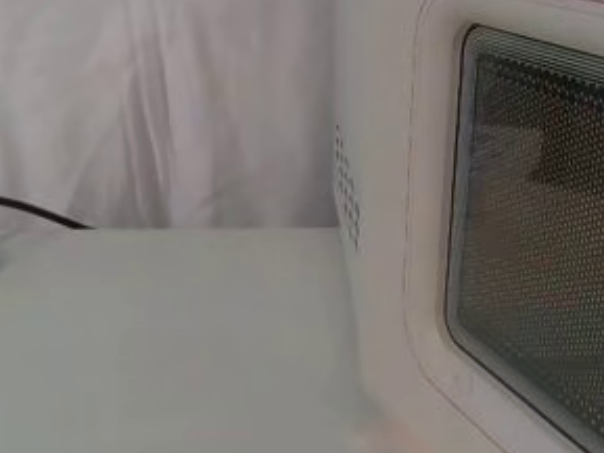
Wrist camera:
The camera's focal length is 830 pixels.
Looking through the camera, the point at (3,24) is about 64.6 cm away.
The distance between the lens and the point at (502,124) is 26.2 cm.
The point at (575,182) lies at roughly 23.2 cm from the camera.
The vector from the point at (3,24) to the point at (260,207) has a length of 24.0 cm.
The distance from the camera to the point at (450,120) comes out to 28.8 cm.
The camera is separated from the point at (260,207) by 70.3 cm.
